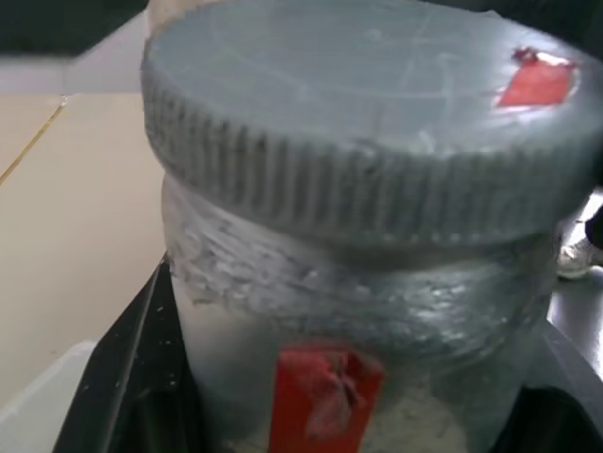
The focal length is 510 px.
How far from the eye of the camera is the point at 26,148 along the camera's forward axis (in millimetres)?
465

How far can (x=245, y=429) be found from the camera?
6.0cm

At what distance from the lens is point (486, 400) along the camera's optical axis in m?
0.061

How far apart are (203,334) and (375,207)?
2.5 cm

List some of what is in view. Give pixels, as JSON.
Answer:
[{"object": "jar", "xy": [333, 329]}, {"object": "grey ribbed lid", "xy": [369, 118]}]

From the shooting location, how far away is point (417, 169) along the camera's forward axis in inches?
1.95

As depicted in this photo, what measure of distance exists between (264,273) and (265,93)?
1.9 cm

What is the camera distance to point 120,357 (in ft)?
0.206

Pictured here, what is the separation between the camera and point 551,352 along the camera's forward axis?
68 mm

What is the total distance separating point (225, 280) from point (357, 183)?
0.018m

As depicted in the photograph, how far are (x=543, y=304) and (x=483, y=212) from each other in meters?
0.018

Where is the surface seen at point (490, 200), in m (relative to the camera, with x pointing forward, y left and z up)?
(0.052, -0.019, 0.003)

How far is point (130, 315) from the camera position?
0.228 feet

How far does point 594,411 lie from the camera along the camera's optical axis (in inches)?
2.43

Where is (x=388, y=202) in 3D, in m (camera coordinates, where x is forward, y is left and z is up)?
(0.051, -0.009, 0.002)
